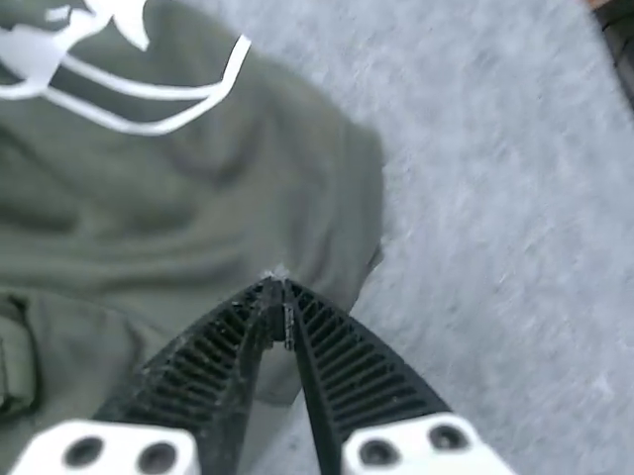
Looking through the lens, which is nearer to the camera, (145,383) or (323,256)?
(145,383)

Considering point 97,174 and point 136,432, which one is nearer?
point 136,432

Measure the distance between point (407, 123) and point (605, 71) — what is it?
128 mm

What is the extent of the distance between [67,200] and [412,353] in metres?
0.182

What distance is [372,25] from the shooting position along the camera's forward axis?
9.50 inches

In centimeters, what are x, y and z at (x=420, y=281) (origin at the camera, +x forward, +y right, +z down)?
(24.0, 5.8, 2.5)

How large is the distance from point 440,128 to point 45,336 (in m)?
0.217

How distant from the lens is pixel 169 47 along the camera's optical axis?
217 mm

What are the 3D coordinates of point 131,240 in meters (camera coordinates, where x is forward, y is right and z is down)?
(0.207, -0.083, 0.003)

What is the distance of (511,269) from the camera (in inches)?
9.86

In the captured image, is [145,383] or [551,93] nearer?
[145,383]

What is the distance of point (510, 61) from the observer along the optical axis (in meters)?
0.256

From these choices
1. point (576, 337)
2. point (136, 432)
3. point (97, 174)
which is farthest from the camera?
point (576, 337)

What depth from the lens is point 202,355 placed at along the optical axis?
0.099m

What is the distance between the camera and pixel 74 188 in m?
0.202

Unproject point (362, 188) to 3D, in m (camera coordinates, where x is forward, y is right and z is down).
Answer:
(0.236, 0.026, -0.024)

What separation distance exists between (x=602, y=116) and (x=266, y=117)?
19.7 cm

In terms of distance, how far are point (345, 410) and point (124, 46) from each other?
0.653ft

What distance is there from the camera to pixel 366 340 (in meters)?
0.106

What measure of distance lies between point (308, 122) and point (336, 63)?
3.6 centimetres

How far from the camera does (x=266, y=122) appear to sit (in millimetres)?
227

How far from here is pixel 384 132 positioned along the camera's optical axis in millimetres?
240

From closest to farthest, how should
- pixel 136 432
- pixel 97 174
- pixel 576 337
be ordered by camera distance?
pixel 136 432 → pixel 97 174 → pixel 576 337
